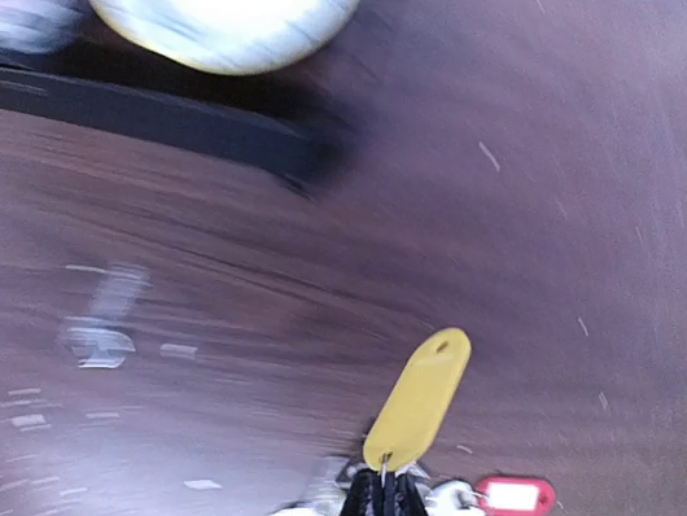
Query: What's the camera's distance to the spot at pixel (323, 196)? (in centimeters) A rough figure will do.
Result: 23 cm
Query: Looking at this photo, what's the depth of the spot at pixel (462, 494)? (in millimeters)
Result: 206 mm
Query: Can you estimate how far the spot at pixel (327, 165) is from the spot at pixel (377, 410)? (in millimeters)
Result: 132 mm
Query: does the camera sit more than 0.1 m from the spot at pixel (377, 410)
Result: yes
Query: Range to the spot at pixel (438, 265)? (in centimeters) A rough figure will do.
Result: 23 cm
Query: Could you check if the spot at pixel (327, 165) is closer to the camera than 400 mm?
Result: yes
